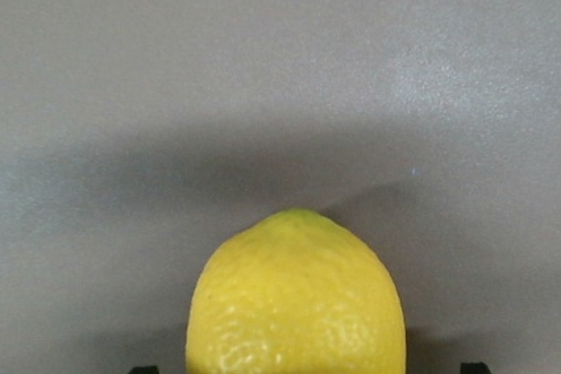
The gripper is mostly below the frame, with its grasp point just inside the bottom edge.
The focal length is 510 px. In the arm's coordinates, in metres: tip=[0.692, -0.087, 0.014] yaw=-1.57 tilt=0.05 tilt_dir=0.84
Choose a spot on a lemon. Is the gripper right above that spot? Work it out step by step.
Lemon: pixel (295, 343)
Spot straight below the gripper: (311, 372)
Offset right in the picture ≈ 0.000 m
Offset up in the picture ≈ 0.025 m
Picture right, in the arm's axes = (cos(yaw), sin(yaw)) = (cos(-1.57), sin(-1.57)) = (0.001, -1.000)
Picture up, in the arm's axes = (-sin(yaw), cos(yaw)) = (1.000, 0.001)
Move = offset right × picture right + offset up × picture up = 0.000 × (0.001, -1.000) + 0.025 × (1.000, 0.001) = (0.025, 0.000) m
Target = tip + move = (0.692, -0.087) + (0.025, 0.000) = (0.717, -0.087) m
Distance to move = √(0.025² + 0.000²) = 0.025 m
Lined up (within 0.02 m)? 0.025 ≥ 0.02, so no
